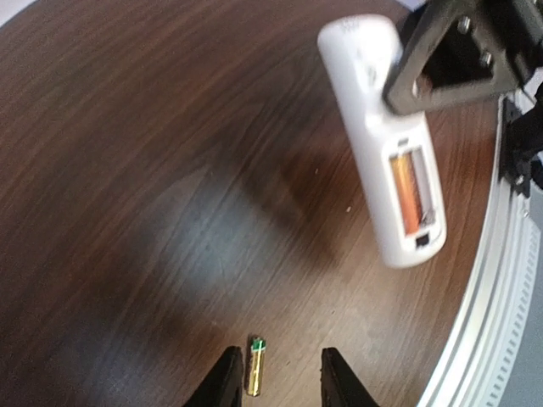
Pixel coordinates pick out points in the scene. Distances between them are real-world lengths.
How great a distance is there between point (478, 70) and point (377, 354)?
0.21 m

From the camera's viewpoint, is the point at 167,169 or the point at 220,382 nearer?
the point at 220,382

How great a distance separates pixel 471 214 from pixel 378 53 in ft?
0.79

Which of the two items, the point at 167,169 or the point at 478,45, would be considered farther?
the point at 167,169

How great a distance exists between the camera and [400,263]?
0.15 m

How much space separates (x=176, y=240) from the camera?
0.20m

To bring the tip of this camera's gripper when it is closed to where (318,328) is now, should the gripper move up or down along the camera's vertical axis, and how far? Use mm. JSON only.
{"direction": "down", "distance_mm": 35}

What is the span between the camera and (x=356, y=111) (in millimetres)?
130

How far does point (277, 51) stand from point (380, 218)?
0.745 feet

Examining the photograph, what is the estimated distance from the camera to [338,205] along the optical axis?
0.23 metres

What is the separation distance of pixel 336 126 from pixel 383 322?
0.18m

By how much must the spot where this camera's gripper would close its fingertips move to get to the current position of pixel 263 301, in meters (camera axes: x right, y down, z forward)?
(-0.012, 0.012, 0.108)

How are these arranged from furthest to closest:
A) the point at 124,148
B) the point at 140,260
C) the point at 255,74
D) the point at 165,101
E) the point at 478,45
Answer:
the point at 255,74 > the point at 165,101 > the point at 124,148 > the point at 140,260 > the point at 478,45

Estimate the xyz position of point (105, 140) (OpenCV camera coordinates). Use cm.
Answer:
(-14.9, -6.2, 21.0)

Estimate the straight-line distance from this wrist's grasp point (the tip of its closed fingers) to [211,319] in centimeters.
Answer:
11.0

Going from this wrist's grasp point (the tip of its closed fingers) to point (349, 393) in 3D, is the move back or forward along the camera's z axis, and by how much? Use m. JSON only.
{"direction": "back", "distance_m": 0.031}

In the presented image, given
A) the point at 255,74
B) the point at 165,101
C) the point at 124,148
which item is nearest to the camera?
the point at 124,148

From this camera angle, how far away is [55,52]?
225 mm

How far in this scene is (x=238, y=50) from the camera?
26.7 centimetres

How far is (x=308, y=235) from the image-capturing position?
222 mm

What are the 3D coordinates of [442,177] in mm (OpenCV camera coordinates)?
(178, -37, 274)

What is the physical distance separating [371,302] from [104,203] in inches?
8.94

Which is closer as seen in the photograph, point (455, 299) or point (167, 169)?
point (167, 169)

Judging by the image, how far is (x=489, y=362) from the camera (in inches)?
8.68

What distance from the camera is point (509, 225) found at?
0.28 metres

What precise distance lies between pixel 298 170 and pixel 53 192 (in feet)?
0.70

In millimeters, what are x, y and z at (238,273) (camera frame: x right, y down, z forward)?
(-29, 44, 203)
